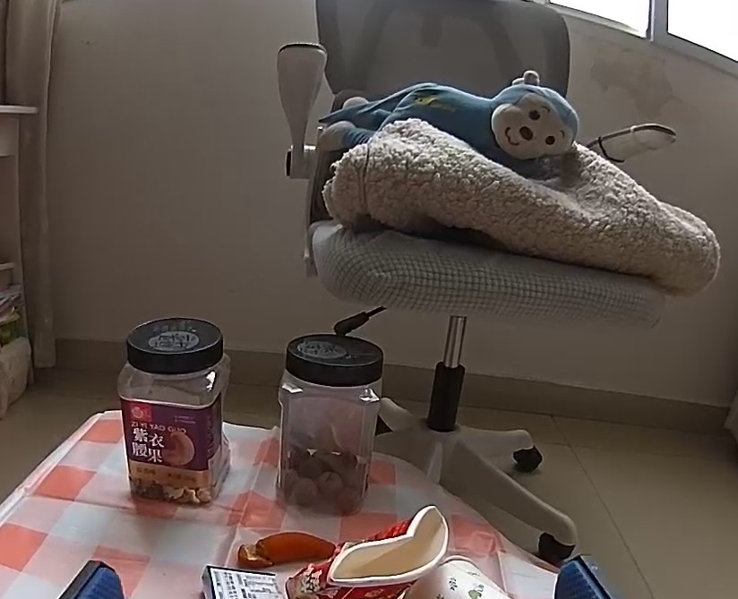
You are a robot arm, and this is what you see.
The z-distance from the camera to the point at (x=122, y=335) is five feet.
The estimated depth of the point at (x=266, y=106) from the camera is four feet.
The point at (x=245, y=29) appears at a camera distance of four feet.
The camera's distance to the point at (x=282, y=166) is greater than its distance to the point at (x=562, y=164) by two feet.
